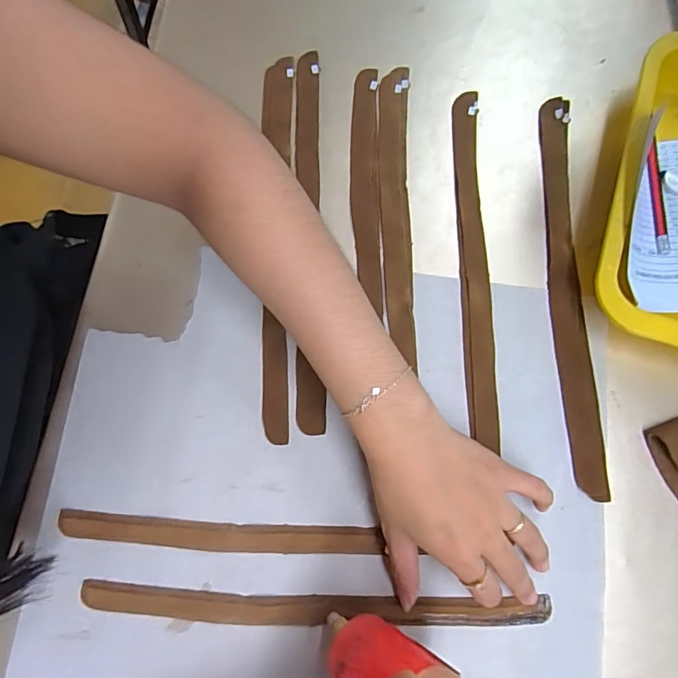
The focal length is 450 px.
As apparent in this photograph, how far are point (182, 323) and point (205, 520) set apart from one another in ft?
0.487

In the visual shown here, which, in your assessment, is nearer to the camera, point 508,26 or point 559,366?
point 559,366

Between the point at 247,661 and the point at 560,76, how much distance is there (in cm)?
52.8

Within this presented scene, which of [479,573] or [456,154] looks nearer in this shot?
[479,573]

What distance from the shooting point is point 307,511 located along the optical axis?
0.328m

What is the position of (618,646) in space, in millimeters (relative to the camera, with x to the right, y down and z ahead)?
(195, 214, 313)

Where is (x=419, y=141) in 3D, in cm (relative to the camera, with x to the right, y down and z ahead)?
(6.9, -17.1, 38.9)

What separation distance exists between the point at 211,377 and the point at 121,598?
16.3cm

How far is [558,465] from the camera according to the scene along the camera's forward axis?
1.102 feet

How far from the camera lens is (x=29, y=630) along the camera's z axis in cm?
30.8

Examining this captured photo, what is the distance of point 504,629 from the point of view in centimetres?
31.4

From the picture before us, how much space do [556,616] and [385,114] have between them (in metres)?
0.409

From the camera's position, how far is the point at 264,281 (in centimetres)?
27.0

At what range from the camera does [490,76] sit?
397 millimetres

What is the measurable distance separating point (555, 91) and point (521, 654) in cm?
44.6

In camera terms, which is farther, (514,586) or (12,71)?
(514,586)

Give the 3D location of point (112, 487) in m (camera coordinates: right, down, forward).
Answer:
(-0.167, 0.109, 0.332)

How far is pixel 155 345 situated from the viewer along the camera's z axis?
349mm

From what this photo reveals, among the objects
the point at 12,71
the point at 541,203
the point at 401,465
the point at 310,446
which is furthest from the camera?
the point at 541,203

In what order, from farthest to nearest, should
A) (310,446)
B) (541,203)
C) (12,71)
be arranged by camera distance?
(541,203), (310,446), (12,71)

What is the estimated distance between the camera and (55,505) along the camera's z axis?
32.5cm

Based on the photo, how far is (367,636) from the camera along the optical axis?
0.261 meters
